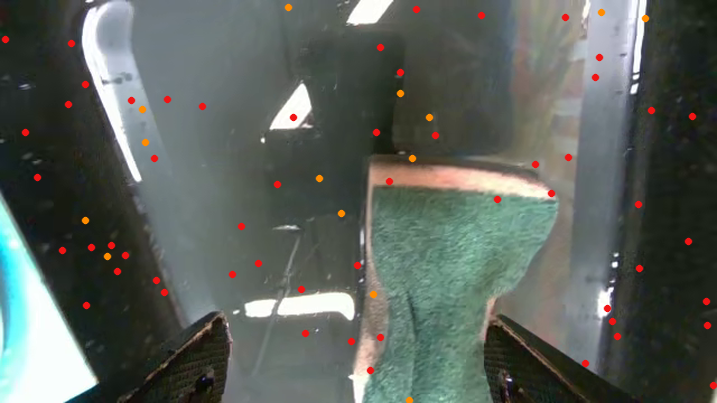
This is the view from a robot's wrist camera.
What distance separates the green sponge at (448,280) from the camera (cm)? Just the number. 11
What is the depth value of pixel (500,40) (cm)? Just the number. 11
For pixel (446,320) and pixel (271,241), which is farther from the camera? pixel (271,241)
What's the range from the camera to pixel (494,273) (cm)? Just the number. 11
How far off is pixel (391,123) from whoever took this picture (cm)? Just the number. 12
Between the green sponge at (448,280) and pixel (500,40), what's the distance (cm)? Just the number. 8
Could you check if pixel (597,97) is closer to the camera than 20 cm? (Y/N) Y.
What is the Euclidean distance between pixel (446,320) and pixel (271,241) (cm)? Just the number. 7
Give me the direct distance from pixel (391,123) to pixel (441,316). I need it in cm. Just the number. 6
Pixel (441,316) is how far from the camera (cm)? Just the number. 11
